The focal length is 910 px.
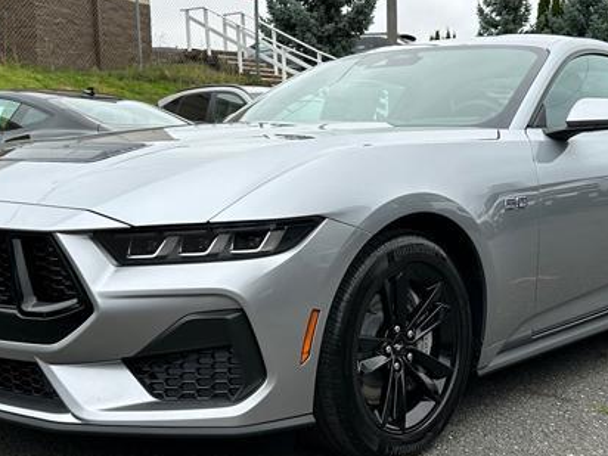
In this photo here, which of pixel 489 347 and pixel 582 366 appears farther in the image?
pixel 582 366

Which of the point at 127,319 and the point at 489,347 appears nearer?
the point at 127,319

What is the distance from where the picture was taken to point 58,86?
15925mm

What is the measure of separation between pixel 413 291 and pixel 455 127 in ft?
2.52

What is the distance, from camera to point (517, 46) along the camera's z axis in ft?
12.7

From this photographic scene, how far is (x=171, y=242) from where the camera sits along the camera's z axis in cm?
240

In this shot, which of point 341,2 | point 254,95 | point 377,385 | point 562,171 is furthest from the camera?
point 341,2

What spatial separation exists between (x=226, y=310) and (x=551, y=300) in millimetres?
1526

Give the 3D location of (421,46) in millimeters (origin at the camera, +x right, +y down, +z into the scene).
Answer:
(532, -820, 4149)

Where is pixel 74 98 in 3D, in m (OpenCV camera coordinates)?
(-1.89, -1.07, 7.57)

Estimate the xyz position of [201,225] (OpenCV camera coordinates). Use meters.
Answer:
(-0.27, -0.01, 2.39)

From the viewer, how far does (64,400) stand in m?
2.39

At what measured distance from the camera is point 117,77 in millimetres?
17787

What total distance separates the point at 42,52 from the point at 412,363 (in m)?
17.7

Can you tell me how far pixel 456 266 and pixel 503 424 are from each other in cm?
63

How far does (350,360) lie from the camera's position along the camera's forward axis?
8.58 ft

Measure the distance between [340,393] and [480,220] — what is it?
81cm

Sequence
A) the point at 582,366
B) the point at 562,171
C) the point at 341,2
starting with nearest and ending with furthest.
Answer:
the point at 562,171, the point at 582,366, the point at 341,2

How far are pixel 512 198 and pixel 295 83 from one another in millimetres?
1501

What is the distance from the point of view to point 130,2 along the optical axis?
20.9 meters

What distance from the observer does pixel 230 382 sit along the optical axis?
244 centimetres

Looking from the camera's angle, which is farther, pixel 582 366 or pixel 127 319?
pixel 582 366

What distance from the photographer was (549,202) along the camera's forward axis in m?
3.29
